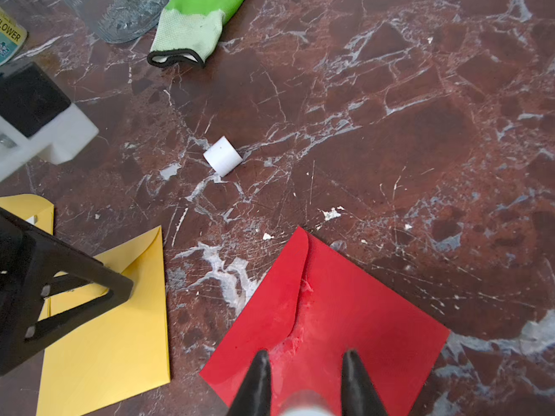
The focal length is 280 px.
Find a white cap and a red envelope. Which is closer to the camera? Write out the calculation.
White cap: at (223, 155), depth ≈ 22.6 cm
Red envelope: at (352, 297), depth ≈ 17.9 cm
Depths: 17.9 < 22.6
Closer to the camera: red envelope
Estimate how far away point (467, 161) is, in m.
0.20
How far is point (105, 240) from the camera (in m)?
0.25
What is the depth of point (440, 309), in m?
0.17
